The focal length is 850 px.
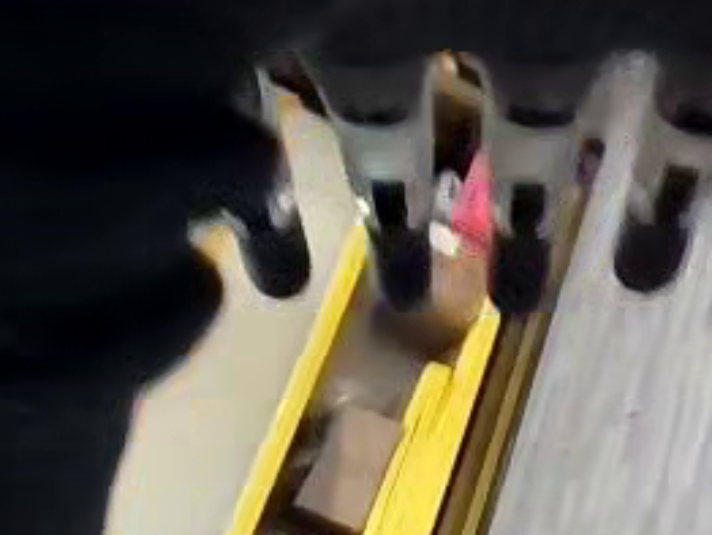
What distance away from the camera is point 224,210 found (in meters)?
0.079

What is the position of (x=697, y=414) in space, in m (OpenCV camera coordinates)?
(0.556, 0.237, 1.367)

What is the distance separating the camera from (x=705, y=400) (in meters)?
1.358

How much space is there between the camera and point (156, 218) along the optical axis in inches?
2.82

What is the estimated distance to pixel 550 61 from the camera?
0.100m

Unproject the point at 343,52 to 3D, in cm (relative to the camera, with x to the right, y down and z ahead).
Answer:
(-0.1, -2.3, 10.1)

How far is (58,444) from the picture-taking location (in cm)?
7.7

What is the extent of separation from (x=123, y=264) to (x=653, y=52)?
60 millimetres

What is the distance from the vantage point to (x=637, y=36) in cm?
9.3

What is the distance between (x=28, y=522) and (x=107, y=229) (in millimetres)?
31

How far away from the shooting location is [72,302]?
0.238 feet

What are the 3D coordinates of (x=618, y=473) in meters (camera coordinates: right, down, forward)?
(0.480, 0.374, 1.521)

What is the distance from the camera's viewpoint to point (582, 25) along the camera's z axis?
0.297 ft

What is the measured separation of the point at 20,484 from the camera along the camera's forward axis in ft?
0.254
